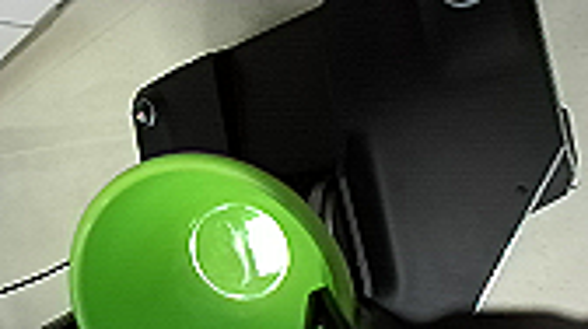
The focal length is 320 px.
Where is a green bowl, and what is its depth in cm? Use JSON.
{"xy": [204, 250], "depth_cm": 17.2}
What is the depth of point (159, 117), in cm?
59.5
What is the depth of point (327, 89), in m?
0.450
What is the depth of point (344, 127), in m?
0.405
